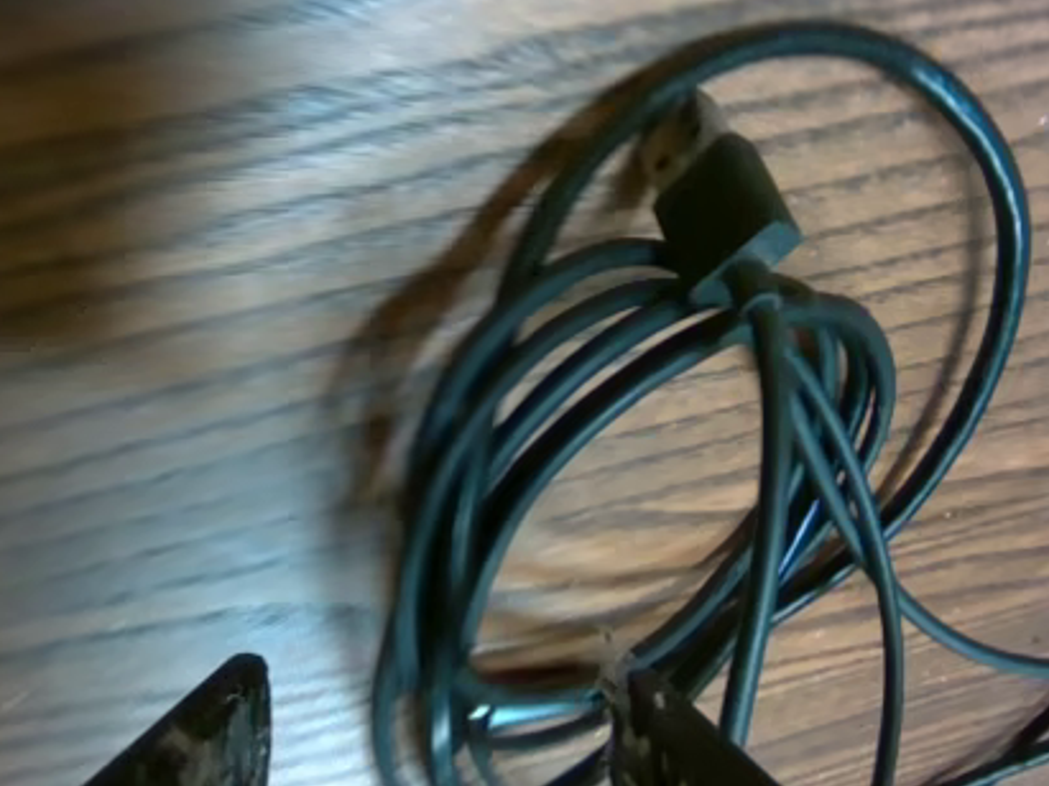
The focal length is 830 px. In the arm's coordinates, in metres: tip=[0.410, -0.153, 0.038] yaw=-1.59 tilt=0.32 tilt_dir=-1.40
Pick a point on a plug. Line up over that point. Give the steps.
Plug: pixel (726, 220)
Going straight down, the gripper lands at: (360, 513)
Offset right in the picture: about 0.050 m
Offset up in the picture: about 0.048 m
Picture right, in the arm's axes = (cos(yaw), sin(yaw)) = (cos(-1.59), sin(-1.59)) = (-0.019, -1.000)
Picture up, in the arm's axes = (-sin(yaw), cos(yaw)) = (1.000, -0.019)
Move = offset right * picture right + offset up * picture up = 0.050 * (-0.019, -1.000) + 0.048 * (1.000, -0.019) = (0.047, -0.051) m
Goal = tip + move = (0.410, -0.153) + (0.047, -0.051) = (0.457, -0.204) m
Length of the move = sqrt(0.047^2 + (-0.051)^2) = 0.069 m
Lined up already (within 0.02 m)? 0.069 >= 0.02, so no
